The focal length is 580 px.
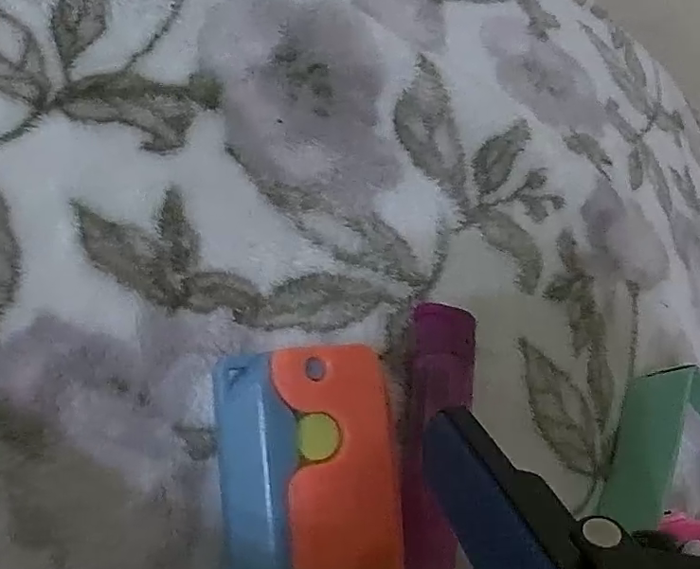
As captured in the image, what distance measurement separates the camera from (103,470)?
11.6 cm

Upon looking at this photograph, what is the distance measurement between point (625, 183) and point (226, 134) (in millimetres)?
194

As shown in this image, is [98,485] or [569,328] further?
[569,328]

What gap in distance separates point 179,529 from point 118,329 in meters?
0.05

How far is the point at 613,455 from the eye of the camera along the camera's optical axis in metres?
0.20

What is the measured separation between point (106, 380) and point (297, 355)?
0.04 meters

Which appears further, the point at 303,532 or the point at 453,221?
the point at 453,221

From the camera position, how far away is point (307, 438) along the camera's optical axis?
123 millimetres

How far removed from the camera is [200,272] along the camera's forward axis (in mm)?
139

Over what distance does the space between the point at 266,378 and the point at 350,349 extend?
2.0cm

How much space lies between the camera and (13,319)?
0.11m

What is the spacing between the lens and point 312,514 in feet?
0.39

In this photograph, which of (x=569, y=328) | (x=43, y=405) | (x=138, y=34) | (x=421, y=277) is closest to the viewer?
(x=43, y=405)

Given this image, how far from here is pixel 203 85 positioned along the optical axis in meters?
0.15

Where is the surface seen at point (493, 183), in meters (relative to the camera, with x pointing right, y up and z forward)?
(0.052, 0.034, 0.199)

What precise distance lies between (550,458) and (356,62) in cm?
14.5

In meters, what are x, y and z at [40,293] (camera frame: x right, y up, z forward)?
(-0.069, -0.003, 0.118)

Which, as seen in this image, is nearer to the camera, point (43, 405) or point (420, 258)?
point (43, 405)

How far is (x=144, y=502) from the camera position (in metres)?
0.12

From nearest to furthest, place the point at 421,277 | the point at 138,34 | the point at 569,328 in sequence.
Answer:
the point at 138,34 < the point at 421,277 < the point at 569,328

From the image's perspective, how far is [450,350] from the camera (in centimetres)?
16.1

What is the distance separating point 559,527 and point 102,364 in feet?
0.33

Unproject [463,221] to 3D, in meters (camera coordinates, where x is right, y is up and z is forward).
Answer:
(0.038, 0.020, 0.187)
